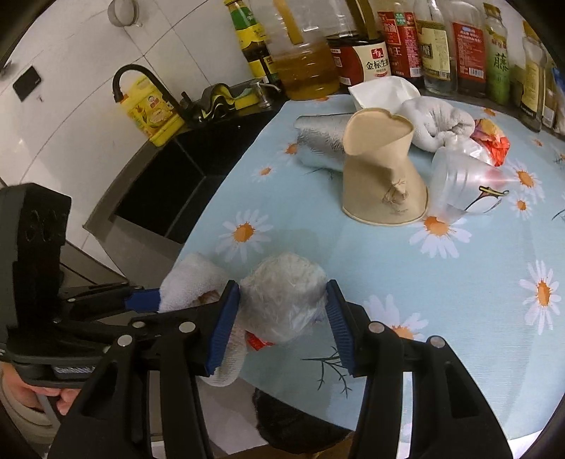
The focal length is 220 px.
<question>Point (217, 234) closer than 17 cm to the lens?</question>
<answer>No</answer>
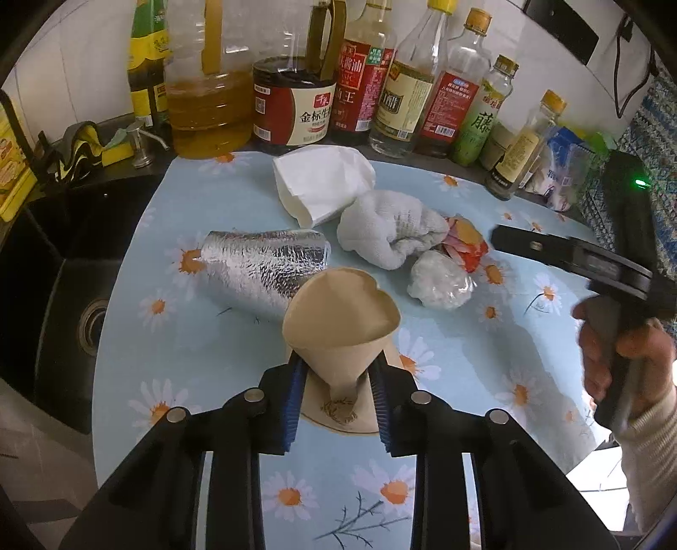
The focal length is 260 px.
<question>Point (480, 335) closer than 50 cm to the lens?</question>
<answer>Yes</answer>
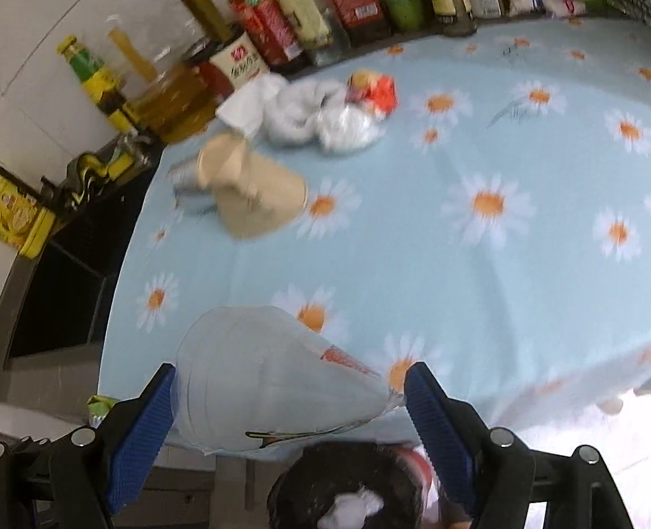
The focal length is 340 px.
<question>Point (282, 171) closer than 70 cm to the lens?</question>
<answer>Yes</answer>
